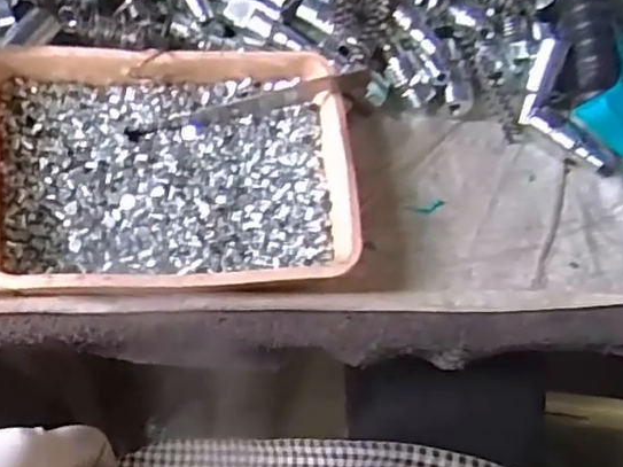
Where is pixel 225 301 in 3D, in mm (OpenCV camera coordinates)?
(-49, 39, 376)

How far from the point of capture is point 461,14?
477 mm

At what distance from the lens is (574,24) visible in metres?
0.48

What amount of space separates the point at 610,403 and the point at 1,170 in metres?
0.83

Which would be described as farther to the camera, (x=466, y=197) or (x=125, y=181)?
(x=466, y=197)

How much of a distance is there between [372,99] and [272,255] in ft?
0.42

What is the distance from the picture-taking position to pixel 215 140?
0.41 m

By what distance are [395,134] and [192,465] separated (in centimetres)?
33.8

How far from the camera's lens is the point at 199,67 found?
0.40 meters

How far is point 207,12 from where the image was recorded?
16.59 inches

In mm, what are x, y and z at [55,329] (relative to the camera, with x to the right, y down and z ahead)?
(-141, 53, 355)

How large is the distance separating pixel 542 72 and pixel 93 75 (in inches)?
11.10

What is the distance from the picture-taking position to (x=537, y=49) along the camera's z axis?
0.48 meters

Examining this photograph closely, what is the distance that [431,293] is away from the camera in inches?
16.70

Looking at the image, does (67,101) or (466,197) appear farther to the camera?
(466,197)

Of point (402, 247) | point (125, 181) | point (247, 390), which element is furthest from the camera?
point (247, 390)

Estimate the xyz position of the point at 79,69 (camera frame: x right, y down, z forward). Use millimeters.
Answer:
(-131, -90, 380)

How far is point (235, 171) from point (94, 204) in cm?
8.4

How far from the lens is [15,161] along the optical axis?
0.36m

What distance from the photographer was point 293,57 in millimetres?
412

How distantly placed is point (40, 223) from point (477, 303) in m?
0.26

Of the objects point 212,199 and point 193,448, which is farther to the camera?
point 193,448

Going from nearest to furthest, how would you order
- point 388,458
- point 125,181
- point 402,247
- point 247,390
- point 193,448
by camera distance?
point 125,181, point 402,247, point 388,458, point 193,448, point 247,390
